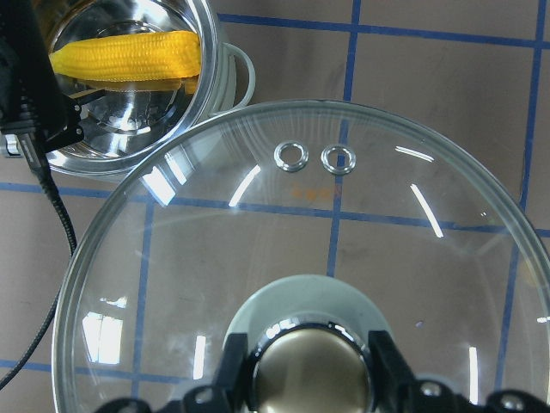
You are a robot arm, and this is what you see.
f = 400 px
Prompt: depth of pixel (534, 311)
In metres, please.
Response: ~0.195 metres

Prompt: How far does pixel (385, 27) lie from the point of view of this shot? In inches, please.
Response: ~19.7 inches

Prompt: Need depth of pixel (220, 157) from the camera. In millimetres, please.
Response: ~221 millimetres

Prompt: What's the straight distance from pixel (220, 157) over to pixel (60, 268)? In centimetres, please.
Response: ~41.0 centimetres

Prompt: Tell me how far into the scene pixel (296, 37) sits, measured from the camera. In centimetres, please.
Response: ~50.4 centimetres

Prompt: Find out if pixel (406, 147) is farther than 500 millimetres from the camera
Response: no

